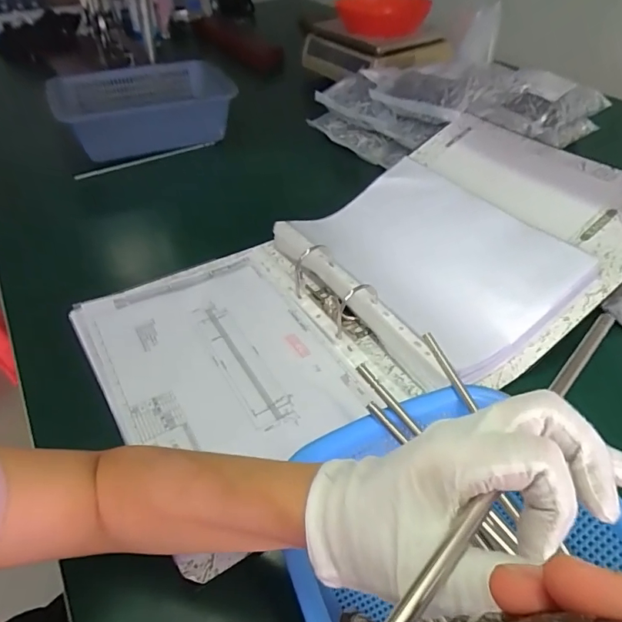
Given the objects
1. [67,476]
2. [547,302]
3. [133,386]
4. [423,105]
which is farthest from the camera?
[423,105]

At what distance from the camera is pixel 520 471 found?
17.0 cm

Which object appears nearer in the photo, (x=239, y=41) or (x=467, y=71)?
(x=467, y=71)

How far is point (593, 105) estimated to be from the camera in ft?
2.531

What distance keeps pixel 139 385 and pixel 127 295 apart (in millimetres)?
129

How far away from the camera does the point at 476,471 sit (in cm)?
17.6

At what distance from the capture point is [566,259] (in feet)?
1.607

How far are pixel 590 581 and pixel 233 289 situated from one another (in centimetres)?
47.0

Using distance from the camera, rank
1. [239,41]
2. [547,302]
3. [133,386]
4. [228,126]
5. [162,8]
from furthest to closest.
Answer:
1. [162,8]
2. [239,41]
3. [228,126]
4. [547,302]
5. [133,386]

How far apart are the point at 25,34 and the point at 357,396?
1.166m

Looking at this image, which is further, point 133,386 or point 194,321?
point 194,321

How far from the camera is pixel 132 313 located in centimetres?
50.1

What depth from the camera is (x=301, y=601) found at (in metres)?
0.255

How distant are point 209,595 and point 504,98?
752mm

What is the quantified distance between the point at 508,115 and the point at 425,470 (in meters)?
0.689

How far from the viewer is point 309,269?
559mm

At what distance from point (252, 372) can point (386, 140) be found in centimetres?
49.5

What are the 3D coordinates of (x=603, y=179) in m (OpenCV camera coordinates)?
(0.345, -0.155, 0.542)

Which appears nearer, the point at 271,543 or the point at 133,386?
the point at 271,543

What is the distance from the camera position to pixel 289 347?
1.567 ft

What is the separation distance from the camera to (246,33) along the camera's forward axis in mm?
1083

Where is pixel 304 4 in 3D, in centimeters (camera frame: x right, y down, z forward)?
(-1.9, -88.4, 132.8)

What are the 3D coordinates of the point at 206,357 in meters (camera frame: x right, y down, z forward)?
(-0.105, 0.047, 0.464)
